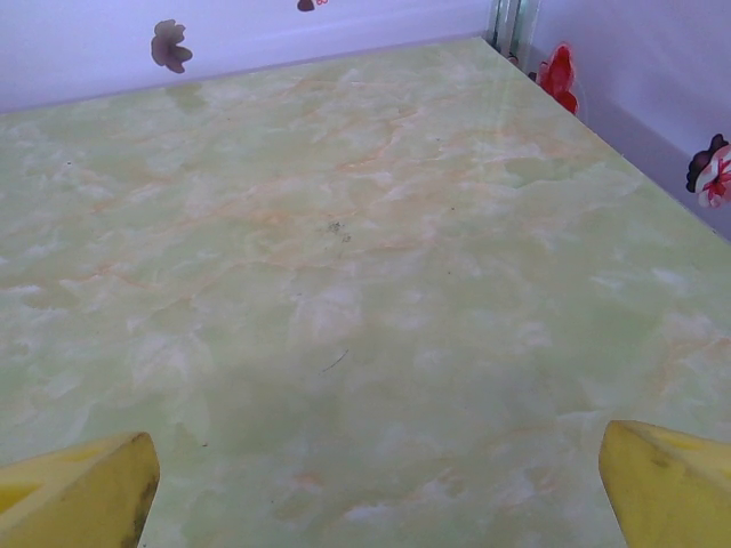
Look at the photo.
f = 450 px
Please tell me the depth of the spot at 210,401 as seen from the camera.
A: 12.3 in
B: 7.0 in
C: 21.7 in
B
Please tell me the depth of the spot at 384,333 as seen from the camera.
A: 16.0 in
B: 7.7 in
C: 33.0 in
D: 3.7 in
B
Please tell me the depth of the spot at 585,82 as seen from the camera.
A: 14.9 in
B: 57.8 in
C: 29.4 in
A
Please tell me the depth of the spot at 667,219 as seen from the camera.
A: 2.7 in
B: 9.3 in
C: 4.0 in
D: 6.1 in
B
Please tell me the depth of the spot at 227,452 as seen from the camera.
A: 6.4 in
B: 11.5 in
A
Please tell me the depth of the spot at 486,209 as seen from the camera.
A: 5.9 in
B: 9.8 in
C: 3.6 in
B
